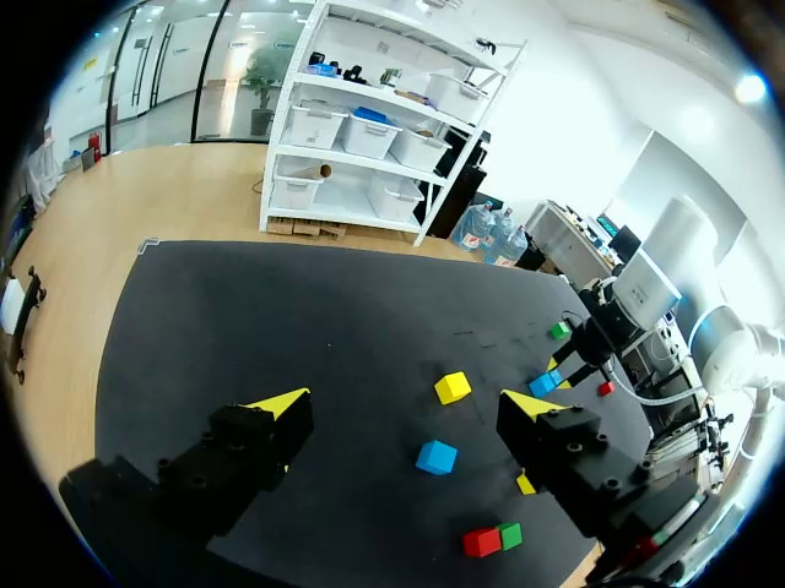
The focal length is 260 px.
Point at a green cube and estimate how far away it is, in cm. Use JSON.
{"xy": [559, 330], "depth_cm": 51.7}
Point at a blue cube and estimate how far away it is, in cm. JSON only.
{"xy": [437, 456], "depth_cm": 23.2}
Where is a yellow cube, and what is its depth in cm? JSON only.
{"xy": [454, 386], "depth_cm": 30.2}
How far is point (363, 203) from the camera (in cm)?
168.1
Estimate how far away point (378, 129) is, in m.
1.15
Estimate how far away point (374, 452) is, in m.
0.24
